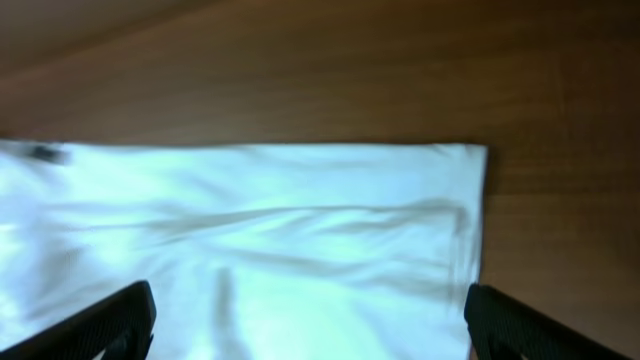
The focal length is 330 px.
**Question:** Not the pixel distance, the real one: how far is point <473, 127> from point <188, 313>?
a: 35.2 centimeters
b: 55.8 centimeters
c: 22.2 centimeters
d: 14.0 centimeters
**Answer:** a

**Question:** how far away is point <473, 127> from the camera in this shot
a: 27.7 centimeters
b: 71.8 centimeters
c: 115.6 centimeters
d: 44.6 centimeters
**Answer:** a

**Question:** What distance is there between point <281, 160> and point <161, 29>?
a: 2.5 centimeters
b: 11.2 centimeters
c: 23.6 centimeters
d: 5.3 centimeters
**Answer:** c

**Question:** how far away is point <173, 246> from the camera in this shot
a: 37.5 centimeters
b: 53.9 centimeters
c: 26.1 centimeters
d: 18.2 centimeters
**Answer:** a

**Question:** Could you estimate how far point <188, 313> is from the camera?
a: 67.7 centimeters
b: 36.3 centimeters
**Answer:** b

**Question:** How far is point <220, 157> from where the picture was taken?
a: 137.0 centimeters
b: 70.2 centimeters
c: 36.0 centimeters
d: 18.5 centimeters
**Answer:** c

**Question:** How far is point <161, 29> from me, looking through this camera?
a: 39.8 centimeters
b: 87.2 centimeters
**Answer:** a

